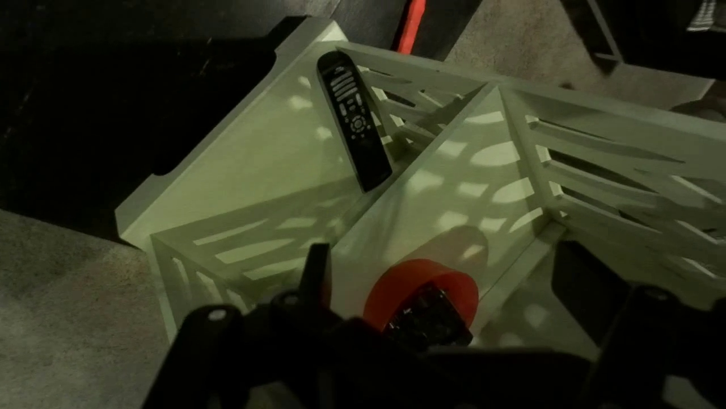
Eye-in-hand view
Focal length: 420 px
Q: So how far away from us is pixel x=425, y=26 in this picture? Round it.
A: Around 79 cm.
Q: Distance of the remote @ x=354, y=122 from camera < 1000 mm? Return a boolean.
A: True
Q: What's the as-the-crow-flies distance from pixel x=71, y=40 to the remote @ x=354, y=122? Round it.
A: Around 38 cm.
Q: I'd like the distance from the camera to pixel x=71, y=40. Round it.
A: Around 52 cm.
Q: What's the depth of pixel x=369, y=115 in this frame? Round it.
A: Around 63 cm.
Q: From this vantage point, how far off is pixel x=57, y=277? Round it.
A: Around 102 cm.
